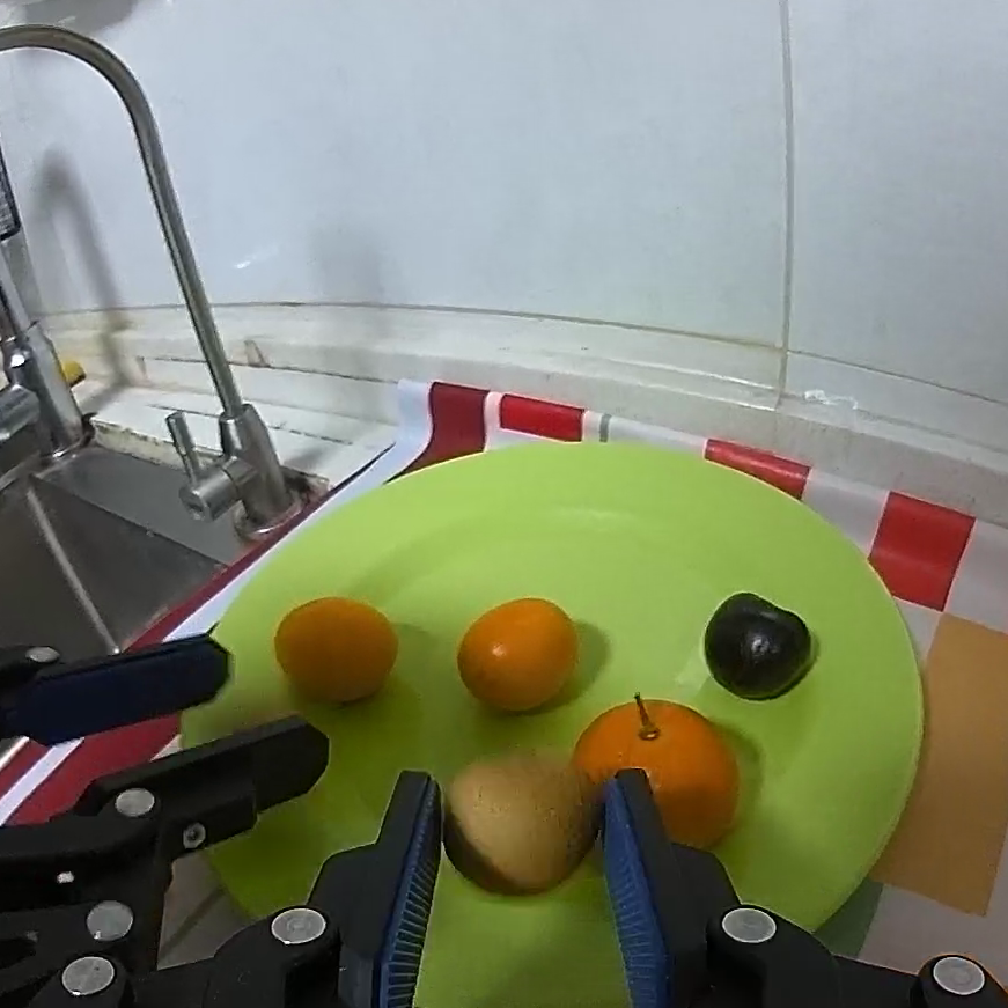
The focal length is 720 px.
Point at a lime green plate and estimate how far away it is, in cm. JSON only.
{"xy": [635, 537], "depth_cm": 25.2}
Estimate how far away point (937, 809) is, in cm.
16.6
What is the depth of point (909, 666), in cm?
17.9
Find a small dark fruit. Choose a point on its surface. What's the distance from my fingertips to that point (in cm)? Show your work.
Where the fingertips would meet: pixel (528, 795), depth ~ 12.9 cm
Small dark fruit: pixel (757, 646), depth ~ 18.5 cm
Forward = object depth - fingertip depth = 18.5 - 12.9 = 5.6 cm
Right of the fingertips ~ 6.2 cm
Down from the fingertips ~ -2.4 cm
Total distance = sqrt(forward**2 + right**2 + down**2) = sqrt(5.6**2 + 6.2**2 + (-2.4)**2) = 8.7 cm
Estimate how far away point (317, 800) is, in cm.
18.4
